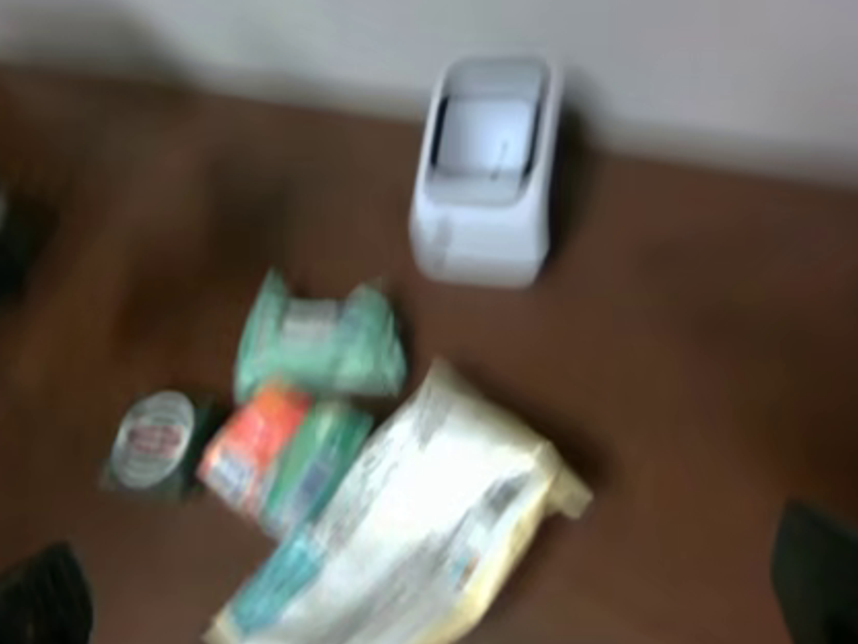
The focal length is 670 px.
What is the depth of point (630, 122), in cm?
49.6
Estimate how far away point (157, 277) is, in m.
0.562
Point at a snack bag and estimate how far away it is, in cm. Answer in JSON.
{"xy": [405, 541], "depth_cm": 36.2}
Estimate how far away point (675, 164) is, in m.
0.485
